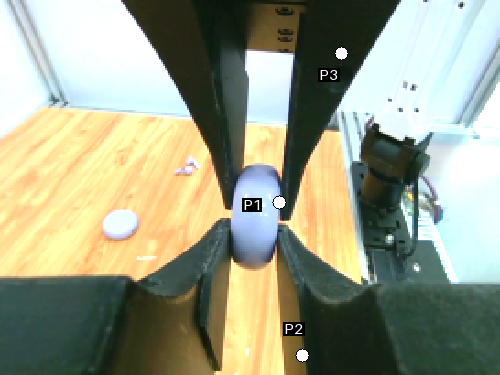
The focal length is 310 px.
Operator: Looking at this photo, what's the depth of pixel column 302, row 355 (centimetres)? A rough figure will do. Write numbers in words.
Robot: Seven centimetres
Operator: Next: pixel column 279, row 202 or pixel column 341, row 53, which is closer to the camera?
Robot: Pixel column 341, row 53
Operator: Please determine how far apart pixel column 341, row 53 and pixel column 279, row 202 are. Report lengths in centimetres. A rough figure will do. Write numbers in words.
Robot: Seven centimetres
